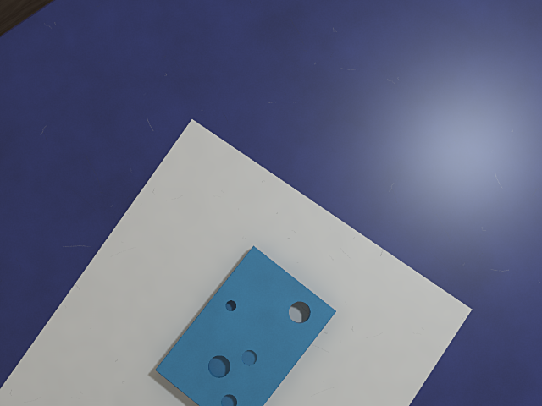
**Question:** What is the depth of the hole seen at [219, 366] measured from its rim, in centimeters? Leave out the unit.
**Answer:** 0.8

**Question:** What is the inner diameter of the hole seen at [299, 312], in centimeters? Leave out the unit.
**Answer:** 1.5

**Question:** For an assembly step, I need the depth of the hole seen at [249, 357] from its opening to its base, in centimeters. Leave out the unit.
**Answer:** 0.4

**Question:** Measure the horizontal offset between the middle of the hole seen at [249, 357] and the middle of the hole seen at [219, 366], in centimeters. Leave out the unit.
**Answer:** 2.1

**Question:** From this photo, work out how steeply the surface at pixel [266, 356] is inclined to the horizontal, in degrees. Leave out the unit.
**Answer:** 0

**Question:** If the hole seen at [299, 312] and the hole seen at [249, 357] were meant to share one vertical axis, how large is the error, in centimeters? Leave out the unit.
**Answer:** 4.6

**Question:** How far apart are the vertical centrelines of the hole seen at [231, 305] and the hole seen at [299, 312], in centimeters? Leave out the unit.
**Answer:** 4.7

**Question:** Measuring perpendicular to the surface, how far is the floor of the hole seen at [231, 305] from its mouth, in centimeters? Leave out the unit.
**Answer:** 0.8

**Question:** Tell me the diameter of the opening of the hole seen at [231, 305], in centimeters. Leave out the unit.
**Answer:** 0.7

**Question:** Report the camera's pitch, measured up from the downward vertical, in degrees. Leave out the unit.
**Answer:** 6

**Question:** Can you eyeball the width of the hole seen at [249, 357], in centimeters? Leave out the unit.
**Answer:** 1.0

